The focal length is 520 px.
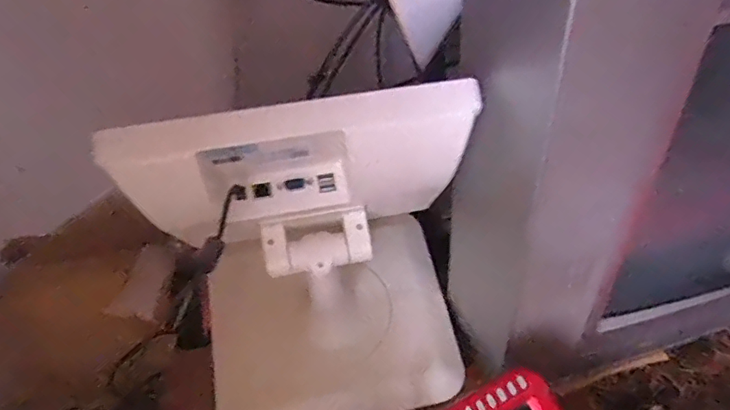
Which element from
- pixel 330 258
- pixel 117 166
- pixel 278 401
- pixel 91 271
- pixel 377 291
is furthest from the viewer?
pixel 91 271

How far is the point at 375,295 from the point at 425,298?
62 mm

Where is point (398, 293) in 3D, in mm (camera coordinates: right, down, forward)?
(42, 109, 635)

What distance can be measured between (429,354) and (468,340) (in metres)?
0.06

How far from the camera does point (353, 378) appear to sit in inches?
23.04

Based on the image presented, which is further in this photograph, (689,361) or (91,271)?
(91,271)

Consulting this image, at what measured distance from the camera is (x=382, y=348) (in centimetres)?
60.2

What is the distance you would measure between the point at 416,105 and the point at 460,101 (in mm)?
33

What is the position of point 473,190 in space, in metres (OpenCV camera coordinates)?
(0.122, -0.016, 0.579)

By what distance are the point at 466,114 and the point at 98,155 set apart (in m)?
0.26

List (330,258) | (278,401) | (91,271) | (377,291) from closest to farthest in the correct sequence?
(330,258) < (278,401) < (377,291) < (91,271)

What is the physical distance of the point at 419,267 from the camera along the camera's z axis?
0.66 m

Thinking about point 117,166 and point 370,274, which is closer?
point 117,166

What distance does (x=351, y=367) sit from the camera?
589mm

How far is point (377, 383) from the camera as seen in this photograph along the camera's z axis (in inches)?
22.97

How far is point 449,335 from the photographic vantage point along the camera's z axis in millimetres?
614

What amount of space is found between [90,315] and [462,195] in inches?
23.69

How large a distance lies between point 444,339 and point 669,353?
0.27 metres

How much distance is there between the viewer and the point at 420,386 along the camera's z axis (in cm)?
58.0

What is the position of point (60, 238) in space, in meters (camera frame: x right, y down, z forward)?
(-0.459, 0.051, 0.810)

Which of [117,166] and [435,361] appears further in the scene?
[435,361]

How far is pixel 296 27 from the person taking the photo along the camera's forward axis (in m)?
0.68

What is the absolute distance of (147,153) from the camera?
1.202 feet
